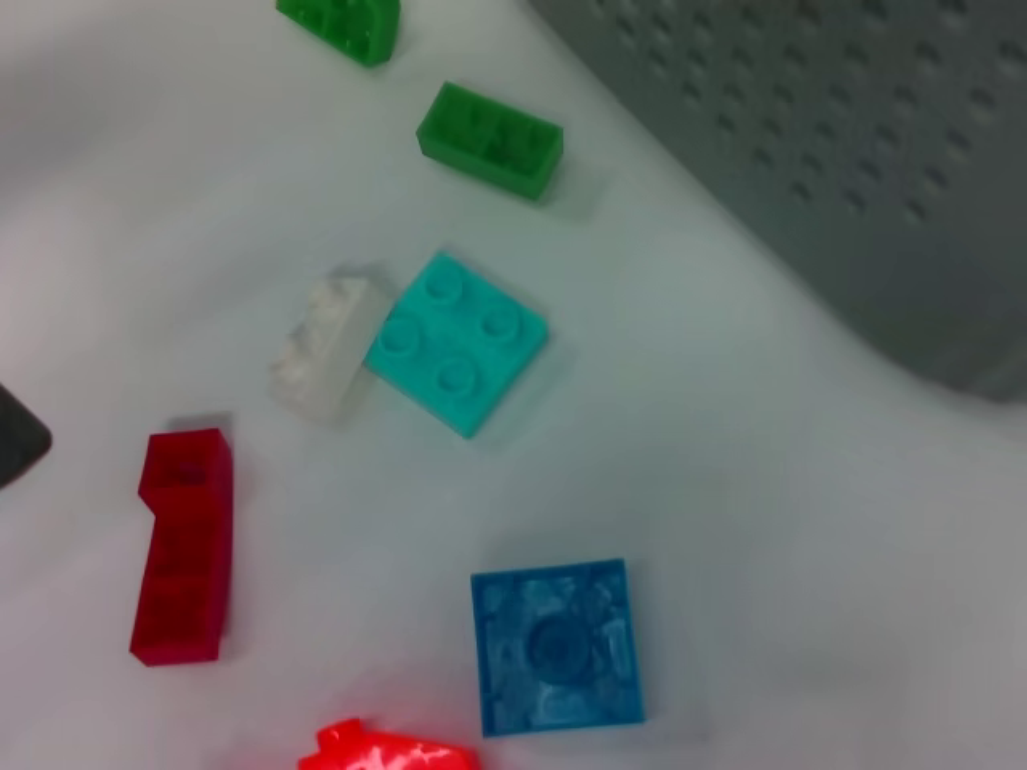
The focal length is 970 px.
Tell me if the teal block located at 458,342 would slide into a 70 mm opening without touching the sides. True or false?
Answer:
True.
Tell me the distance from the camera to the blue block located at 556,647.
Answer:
Approximately 194 mm.
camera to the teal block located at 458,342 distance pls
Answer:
About 219 mm from the camera.
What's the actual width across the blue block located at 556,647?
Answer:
I'd say 32 mm.
